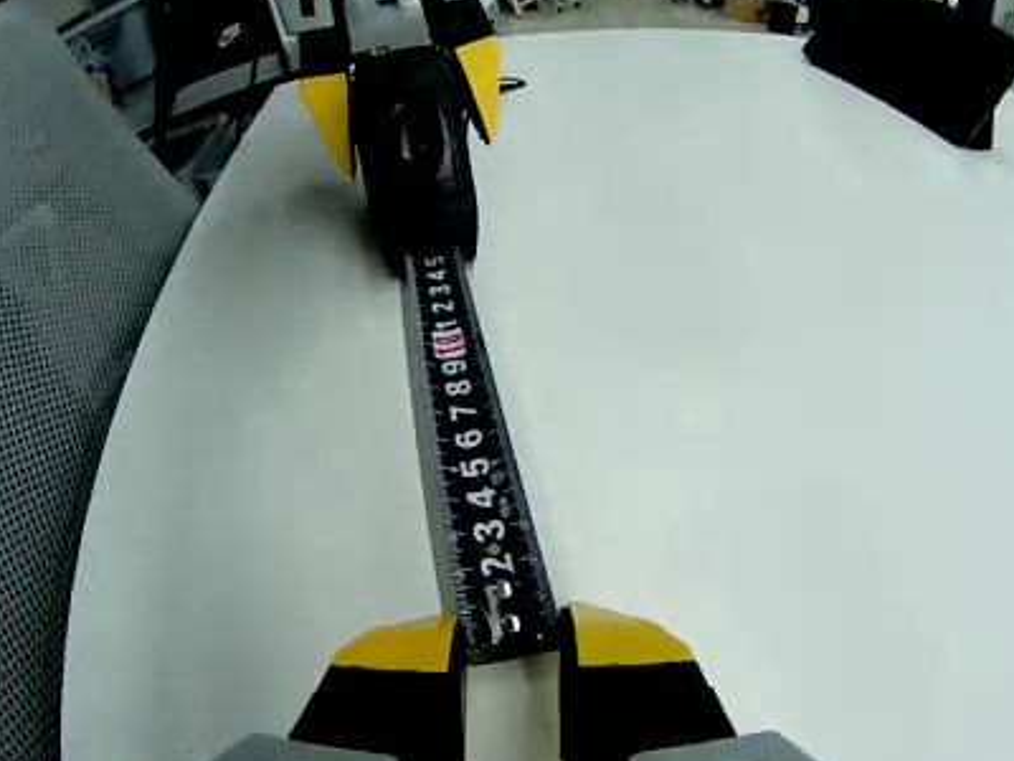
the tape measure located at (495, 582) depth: 12.0 centimetres
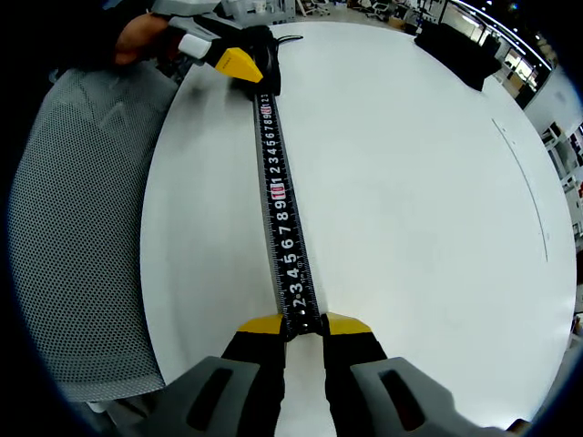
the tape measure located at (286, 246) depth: 12.4 centimetres
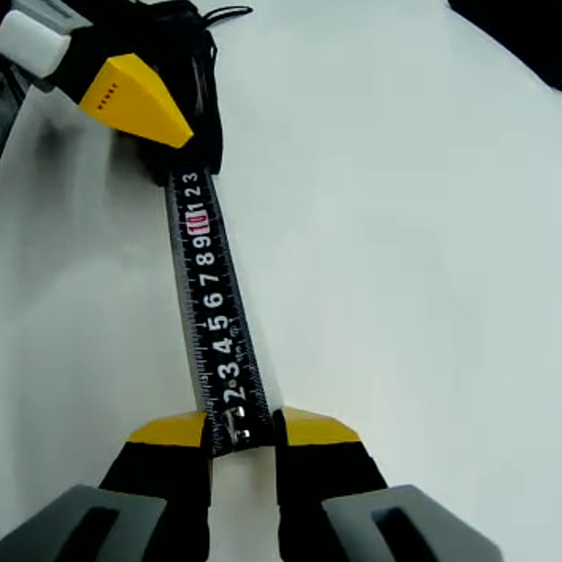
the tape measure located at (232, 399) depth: 11.3 centimetres
